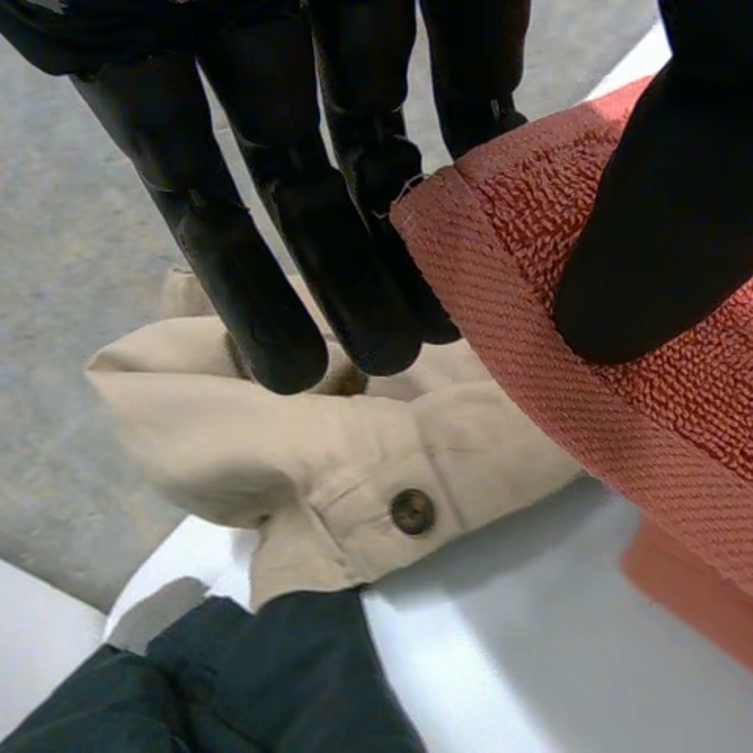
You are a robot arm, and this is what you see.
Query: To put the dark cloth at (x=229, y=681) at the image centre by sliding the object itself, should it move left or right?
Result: right
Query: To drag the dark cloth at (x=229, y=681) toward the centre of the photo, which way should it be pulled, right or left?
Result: right
